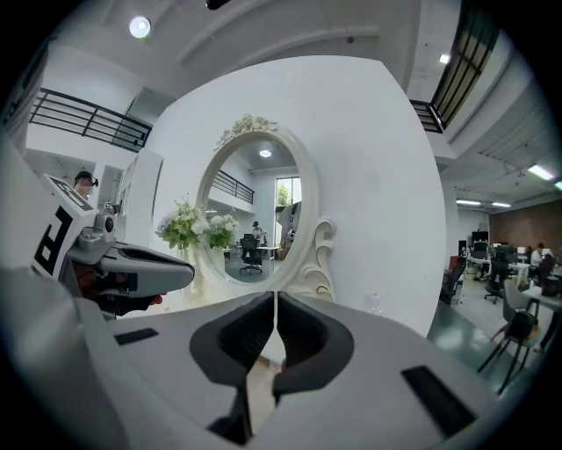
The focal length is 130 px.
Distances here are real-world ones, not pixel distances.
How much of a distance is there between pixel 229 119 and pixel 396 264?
969mm

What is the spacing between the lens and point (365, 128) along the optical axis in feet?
1.116

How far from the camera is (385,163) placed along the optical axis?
0.317 metres

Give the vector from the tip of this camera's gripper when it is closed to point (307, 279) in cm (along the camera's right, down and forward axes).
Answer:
(8.8, 8.9, 23.8)

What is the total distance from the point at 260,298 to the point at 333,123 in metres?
0.556

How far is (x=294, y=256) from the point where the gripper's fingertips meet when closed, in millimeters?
251

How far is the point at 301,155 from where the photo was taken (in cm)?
36.2

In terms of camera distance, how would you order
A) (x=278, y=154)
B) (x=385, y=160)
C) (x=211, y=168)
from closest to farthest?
1. (x=385, y=160)
2. (x=278, y=154)
3. (x=211, y=168)

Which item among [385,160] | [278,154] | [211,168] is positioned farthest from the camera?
[211,168]

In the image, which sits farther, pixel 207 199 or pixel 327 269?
pixel 207 199

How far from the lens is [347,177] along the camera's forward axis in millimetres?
364

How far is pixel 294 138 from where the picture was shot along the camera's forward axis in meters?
0.373

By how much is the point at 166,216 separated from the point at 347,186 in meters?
0.616

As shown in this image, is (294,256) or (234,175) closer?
(294,256)

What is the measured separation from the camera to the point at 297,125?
0.430 meters

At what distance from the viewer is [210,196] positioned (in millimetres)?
586

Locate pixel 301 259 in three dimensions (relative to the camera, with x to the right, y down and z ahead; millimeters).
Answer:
(62, 85, 345)

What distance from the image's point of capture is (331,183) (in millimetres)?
382

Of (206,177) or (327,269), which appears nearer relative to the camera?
(327,269)

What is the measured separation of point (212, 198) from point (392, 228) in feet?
2.355

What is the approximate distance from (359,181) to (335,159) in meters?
0.106

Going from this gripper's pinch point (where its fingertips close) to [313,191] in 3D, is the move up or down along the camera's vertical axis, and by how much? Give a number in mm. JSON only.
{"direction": "up", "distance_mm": 153}

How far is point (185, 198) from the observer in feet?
1.316

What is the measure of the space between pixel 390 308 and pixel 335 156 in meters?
0.494

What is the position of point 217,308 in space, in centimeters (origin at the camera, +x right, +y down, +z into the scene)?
(-3.8, 5.0, 7.0)

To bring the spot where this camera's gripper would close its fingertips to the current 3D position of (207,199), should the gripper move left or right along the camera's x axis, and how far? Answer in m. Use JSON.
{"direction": "left", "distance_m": 0.328}

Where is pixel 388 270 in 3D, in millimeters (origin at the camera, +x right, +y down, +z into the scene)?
(309, 119, 300)
